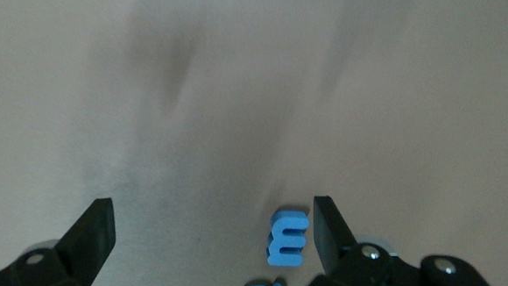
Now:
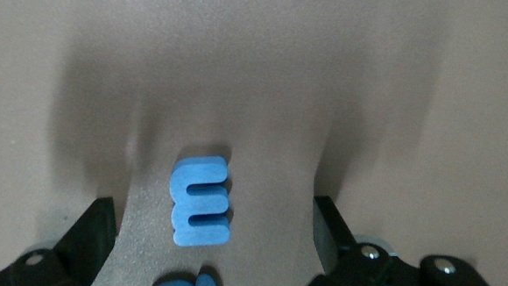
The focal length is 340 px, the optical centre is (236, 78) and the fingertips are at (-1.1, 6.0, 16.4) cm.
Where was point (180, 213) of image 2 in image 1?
[275, 245]
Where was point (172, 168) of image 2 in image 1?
[272, 216]
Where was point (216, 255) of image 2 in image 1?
[291, 272]
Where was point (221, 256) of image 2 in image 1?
[294, 273]
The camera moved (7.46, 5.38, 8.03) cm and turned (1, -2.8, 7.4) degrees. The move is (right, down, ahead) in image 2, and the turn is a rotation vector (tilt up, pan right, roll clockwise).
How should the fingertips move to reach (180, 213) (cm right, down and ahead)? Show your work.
Match in image 1: (275, 245)
Lens distortion: small
With the camera's turn undone = (275, 245) rotated by (-1, 2.8, -7.4) degrees = (314, 246)
Shift in x = 314 - 180 = 134 px
Pixels from centre = 314 - 236 = 78 px
Depth = (focal length × move right - pixels from centre × move ahead) / shift = (340 × 7.46 - 78 × 8.03) / 134 = (2536.4 - 626.34) / 134 = 1910.06 / 134 = 14.3 cm
Right of the camera = (x - centre x) × depth / focal length = (180 - 236) × 14.3 / 340 = -2.4 cm
Down from the camera = (y - centre y) × depth / focal length = (213 - 78) × 14.3 / 340 = 5.7 cm
Offset = (right, down, depth) - fingertips = (-2.4, 5.7, 14.3) - (-1.1, 6.0, 16.4) = (-1.3, -0.3, -2.1) cm
Between the fingers? yes
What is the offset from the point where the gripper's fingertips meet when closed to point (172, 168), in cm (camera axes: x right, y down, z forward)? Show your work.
Match in image 1: (272, 216)
Lens distortion: small
With the camera's turn undone = (272, 216) rotated by (-1, 2.8, -7.4) degrees = (307, 217)
Shift in x = 307 - 172 = 135 px
Pixels from centre = 307 - 236 = 71 px
Depth = (focal length × move right - pixels from centre × move ahead) / shift = (340 × 7.46 - 71 × 8.03) / 135 = (2536.4 - 570.13) / 135 = 1966.27 / 135 = 14.6 cm
Right of the camera = (x - centre x) × depth / focal length = (172 - 236) × 14.6 / 340 = -2.7 cm
Down from the camera = (y - centre y) × depth / focal length = (168 - 78) × 14.6 / 340 = 3.9 cm
Offset = (right, down, depth) - fingertips = (-2.7, 3.9, 14.6) - (-1.1, 6.0, 16.4) = (-1.6, -2.1, -1.8) cm
Between the fingers? no
